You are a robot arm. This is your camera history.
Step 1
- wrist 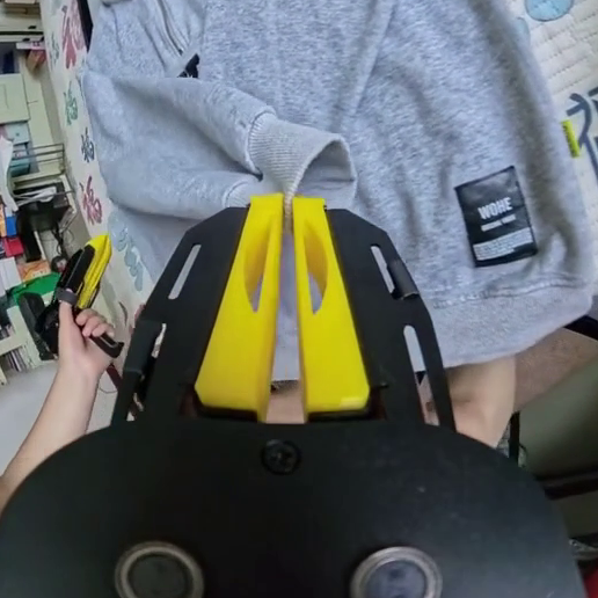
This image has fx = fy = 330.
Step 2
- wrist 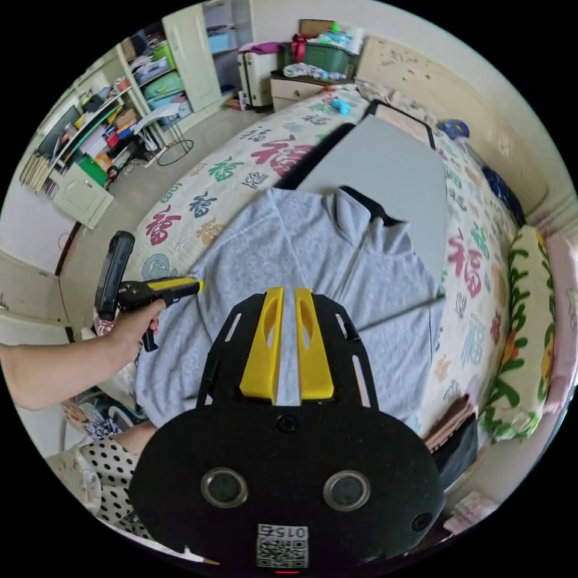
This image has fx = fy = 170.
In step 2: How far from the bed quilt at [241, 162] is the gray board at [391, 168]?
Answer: Roughly 19.9 inches
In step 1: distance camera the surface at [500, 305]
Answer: Roughly 10.2 inches
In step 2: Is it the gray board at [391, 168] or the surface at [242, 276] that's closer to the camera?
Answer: The surface at [242, 276]
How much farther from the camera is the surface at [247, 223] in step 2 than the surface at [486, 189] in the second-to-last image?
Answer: 5.8 inches
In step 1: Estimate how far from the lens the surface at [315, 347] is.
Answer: Roughly 2.9 inches
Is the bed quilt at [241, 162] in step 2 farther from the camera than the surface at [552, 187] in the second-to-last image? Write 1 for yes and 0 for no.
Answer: 1
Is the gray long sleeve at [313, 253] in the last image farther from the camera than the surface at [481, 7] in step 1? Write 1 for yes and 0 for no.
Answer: 1
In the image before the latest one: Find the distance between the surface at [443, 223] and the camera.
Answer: Roughly 10.0 inches
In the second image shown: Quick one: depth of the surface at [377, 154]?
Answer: Roughly 17.2 inches
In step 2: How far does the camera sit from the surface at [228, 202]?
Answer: Roughly 15.9 inches
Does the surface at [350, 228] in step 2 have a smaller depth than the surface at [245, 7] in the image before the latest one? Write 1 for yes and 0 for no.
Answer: 0
